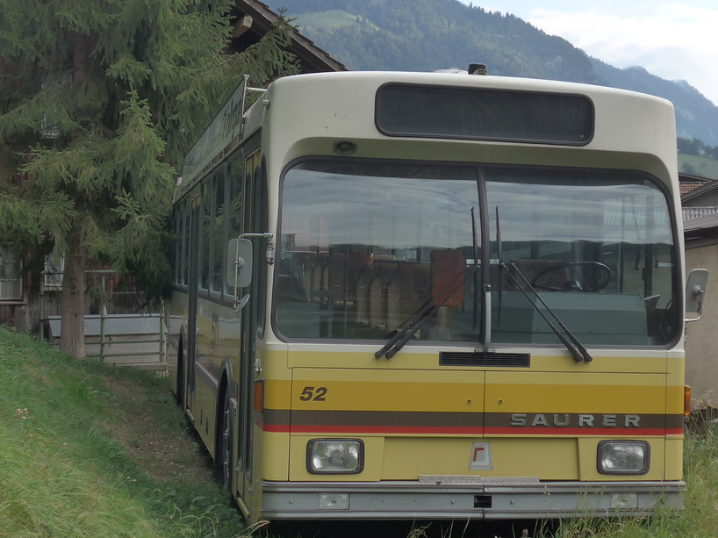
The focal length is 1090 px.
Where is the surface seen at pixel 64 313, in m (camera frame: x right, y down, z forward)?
(-5.14, 0.78, 19.11)

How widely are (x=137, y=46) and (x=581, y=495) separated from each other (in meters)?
13.3

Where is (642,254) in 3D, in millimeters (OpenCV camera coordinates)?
(1690, -89, 6455)

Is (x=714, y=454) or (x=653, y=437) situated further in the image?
(x=714, y=454)

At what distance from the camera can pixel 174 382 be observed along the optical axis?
617 inches

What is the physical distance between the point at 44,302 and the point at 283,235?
18.5 metres

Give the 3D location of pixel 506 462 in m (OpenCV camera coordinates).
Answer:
(0.85, 1.11, 6.28)

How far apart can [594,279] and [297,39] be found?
51.2 feet

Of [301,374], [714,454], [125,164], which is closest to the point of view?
[301,374]

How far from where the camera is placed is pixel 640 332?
6.43 metres

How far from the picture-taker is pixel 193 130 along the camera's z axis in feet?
59.1

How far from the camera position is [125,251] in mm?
17007

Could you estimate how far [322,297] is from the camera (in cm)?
615

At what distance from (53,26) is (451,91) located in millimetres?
12541

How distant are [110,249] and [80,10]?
381 cm

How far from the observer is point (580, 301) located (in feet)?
20.8

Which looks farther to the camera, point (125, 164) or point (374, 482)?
point (125, 164)

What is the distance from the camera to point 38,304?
77.3 ft

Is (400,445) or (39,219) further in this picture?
(39,219)

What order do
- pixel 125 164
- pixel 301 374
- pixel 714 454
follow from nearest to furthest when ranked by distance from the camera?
pixel 301 374 < pixel 714 454 < pixel 125 164

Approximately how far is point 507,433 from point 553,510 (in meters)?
0.51

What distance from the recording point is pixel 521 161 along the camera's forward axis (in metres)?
6.42

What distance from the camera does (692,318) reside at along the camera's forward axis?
650 cm
